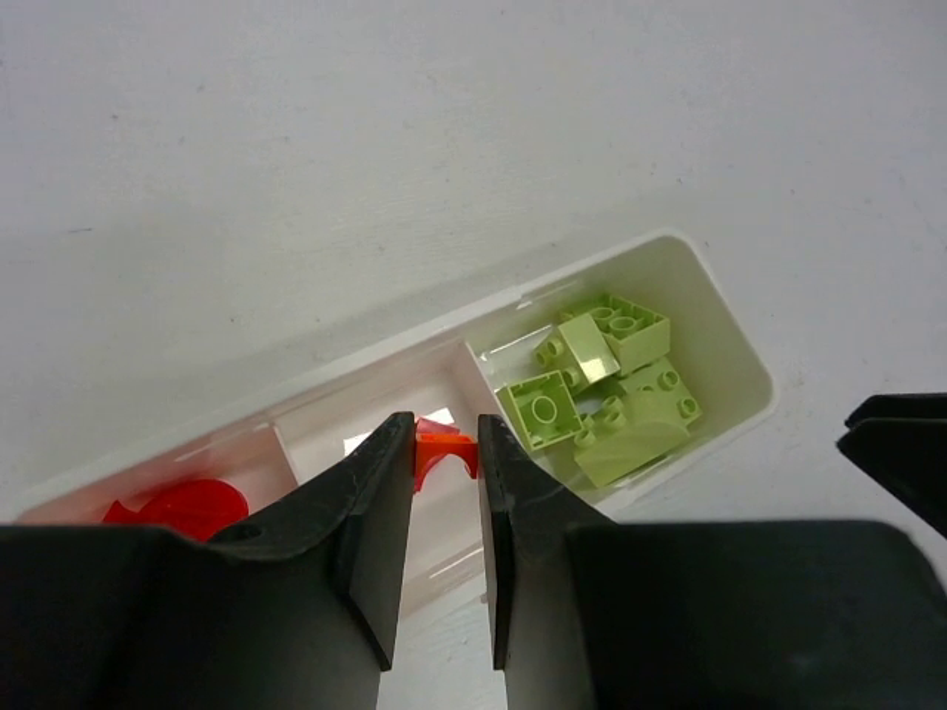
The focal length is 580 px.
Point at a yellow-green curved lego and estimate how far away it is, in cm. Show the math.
Location: (577, 348)
Opposite edges: (558, 327), (589, 384)
Apparent size = sqrt((589 - 558)^2 + (384 - 327)^2) = 65 px
True size: about 3.0 cm
Depth = focal length * true size / apparent size = 580 * 3.0 / 65 = 26.8 cm
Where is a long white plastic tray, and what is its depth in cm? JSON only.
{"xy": [441, 370], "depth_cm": 27.6}
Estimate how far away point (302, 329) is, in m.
0.277
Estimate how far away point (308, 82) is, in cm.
31.9
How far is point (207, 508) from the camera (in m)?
0.221
